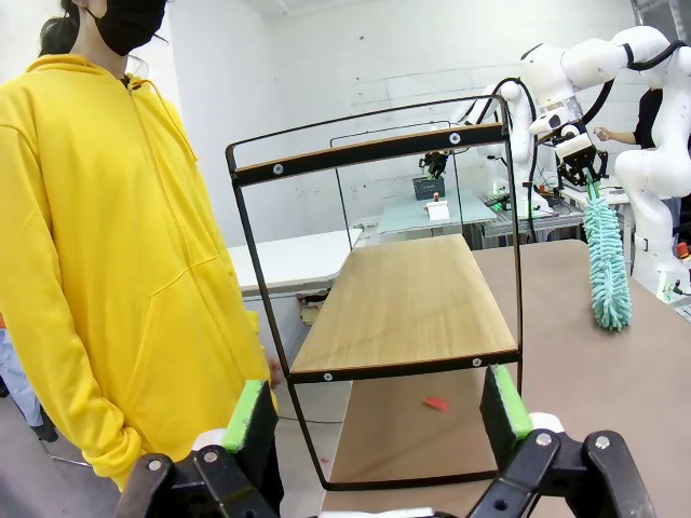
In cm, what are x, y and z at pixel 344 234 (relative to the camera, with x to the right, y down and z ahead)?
(-3.4, -18.0, 156.3)

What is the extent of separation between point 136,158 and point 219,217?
1622 mm

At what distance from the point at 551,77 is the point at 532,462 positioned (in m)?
0.765

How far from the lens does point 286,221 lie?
309.8cm

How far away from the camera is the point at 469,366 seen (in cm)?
30.9

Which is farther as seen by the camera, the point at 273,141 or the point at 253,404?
the point at 273,141

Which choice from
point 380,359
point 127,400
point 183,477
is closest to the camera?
point 183,477

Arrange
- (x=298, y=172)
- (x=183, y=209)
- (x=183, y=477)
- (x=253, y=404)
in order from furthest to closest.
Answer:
(x=183, y=209), (x=298, y=172), (x=253, y=404), (x=183, y=477)

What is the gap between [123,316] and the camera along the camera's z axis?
0.443 meters

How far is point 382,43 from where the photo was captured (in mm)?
2969

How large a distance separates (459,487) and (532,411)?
0.483 feet

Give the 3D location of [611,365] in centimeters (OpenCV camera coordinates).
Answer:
(37.3, 12.5, 47.0)

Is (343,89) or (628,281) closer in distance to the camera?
(628,281)

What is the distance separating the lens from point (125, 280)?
0.447m

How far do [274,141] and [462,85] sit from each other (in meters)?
1.694

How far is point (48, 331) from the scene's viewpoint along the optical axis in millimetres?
345

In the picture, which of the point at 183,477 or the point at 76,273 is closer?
the point at 183,477

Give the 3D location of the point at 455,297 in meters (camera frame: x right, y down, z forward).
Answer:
(0.111, 0.020, 0.416)

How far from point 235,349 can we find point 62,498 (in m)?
1.564

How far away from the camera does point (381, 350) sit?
34.3 centimetres

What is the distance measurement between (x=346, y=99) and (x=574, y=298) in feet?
9.831

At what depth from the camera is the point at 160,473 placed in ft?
0.268

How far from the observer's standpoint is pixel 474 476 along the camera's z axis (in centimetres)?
35.7
